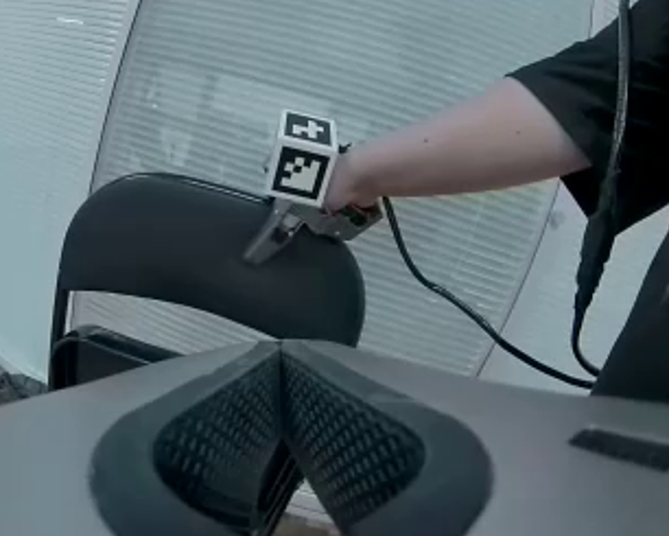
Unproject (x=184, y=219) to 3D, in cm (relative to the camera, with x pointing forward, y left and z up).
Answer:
(39.2, 19.1, 5.6)

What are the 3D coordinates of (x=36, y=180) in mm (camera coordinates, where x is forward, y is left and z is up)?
(700, 859, 209)

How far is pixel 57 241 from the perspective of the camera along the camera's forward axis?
75.6cm

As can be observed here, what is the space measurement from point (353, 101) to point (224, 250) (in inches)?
18.14

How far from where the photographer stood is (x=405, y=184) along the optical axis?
1.108 ft

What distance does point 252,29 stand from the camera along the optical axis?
1.978 feet

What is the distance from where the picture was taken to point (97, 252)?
38.2 cm

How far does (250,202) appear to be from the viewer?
1.328ft

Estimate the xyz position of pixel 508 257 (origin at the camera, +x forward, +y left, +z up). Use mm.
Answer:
(783, -420, 13)

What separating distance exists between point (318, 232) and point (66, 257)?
1.151ft

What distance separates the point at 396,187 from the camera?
1.124 ft

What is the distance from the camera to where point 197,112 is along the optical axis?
0.662 m

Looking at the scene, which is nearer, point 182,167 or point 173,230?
point 173,230

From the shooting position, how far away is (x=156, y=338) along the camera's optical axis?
851mm

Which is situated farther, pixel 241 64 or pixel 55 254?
pixel 55 254

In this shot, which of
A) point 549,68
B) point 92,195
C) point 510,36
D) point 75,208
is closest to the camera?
point 549,68

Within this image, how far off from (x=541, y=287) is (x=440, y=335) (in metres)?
0.279

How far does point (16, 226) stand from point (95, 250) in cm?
75.2

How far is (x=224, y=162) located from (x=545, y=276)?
0.834 meters

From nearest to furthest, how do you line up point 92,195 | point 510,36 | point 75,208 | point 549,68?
point 549,68 → point 92,195 → point 510,36 → point 75,208

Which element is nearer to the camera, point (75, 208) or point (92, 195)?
point (92, 195)

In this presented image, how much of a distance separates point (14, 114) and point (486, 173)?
119.9cm

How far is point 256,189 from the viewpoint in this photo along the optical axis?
720 mm
